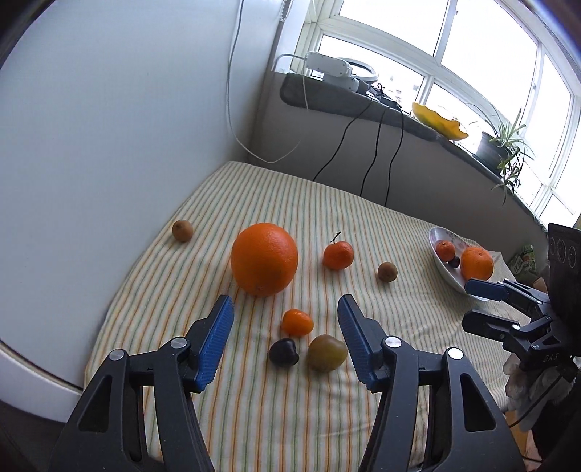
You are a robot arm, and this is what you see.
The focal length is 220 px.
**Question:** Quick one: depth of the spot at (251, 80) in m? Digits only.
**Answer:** 0.365

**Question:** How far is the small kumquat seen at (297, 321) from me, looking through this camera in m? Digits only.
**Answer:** 0.183

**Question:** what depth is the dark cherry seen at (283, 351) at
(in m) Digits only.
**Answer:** 0.159

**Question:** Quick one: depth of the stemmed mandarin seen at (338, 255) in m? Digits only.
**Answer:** 0.249

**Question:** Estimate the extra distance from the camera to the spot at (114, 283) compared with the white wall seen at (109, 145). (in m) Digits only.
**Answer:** 0.050

